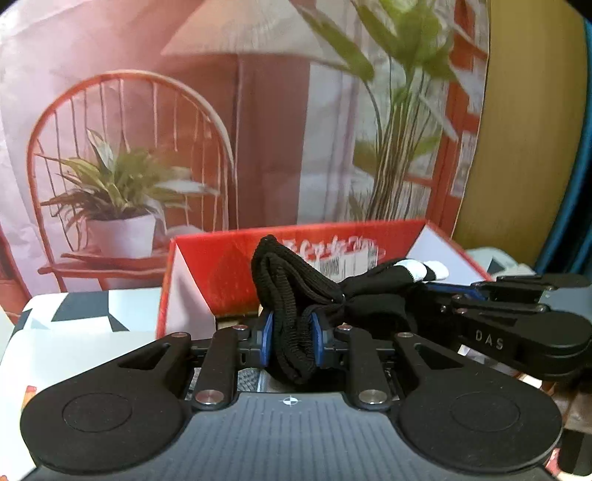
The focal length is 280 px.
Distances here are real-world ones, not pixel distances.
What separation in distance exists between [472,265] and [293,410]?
277mm

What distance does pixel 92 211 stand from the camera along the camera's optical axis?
1.299 ft

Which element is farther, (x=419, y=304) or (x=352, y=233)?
(x=352, y=233)

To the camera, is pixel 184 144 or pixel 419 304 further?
pixel 184 144

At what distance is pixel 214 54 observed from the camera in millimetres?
315

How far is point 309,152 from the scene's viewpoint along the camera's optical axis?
0.440m

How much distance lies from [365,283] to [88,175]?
1.508ft

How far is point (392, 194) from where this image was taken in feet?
1.687

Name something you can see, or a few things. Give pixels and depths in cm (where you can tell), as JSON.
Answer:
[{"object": "open red box", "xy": [229, 266], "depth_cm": 28.5}, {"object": "lamp", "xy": [246, 29], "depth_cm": 30.2}, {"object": "yellow wall", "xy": [529, 122]}]

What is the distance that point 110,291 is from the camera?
1.195 feet

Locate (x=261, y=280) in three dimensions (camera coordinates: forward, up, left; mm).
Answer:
(149, -19, 17)

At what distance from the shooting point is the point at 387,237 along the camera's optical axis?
0.319m

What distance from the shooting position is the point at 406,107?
1.364 feet

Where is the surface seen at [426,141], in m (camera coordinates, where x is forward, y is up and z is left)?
(0.460, 0.202, -0.260)

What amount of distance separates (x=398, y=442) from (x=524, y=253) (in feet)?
2.571

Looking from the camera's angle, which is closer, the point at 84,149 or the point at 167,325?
the point at 167,325

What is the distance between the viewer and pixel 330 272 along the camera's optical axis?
32.0cm

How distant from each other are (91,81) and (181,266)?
34.2 centimetres
